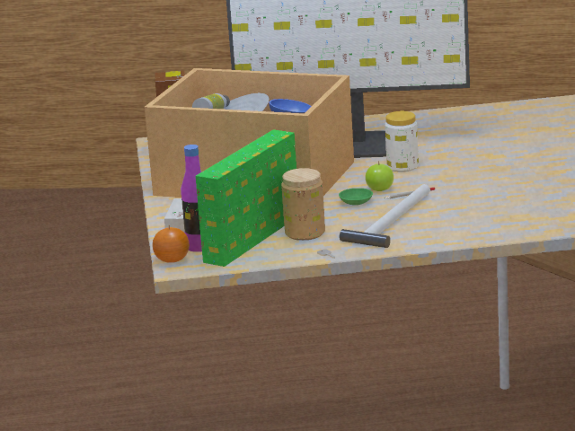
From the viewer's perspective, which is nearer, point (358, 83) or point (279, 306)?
point (358, 83)

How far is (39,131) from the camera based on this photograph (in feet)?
22.96

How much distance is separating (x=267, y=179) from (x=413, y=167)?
50.1 centimetres

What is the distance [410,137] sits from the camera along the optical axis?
4.29 metres

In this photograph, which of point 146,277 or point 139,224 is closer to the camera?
point 146,277

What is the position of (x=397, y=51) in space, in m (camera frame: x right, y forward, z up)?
(0.266, 4.409, 0.397)

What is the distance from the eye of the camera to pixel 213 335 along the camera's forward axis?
5752mm

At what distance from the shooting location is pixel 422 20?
437.6 centimetres

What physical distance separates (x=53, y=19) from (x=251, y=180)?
121.88 inches

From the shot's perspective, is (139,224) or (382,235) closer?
(382,235)

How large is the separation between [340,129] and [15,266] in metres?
2.38

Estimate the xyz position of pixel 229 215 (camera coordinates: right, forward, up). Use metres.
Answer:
(-0.122, 3.849, -0.001)

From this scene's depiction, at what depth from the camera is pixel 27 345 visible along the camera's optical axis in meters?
5.77

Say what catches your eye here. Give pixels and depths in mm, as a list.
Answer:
- jar (402,141): 4289 mm
- monitor (356,47): 4411 mm

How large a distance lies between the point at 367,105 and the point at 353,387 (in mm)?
1709

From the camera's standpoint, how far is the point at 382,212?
409.3cm

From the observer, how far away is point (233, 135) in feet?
13.61

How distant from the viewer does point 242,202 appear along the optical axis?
12.744 feet
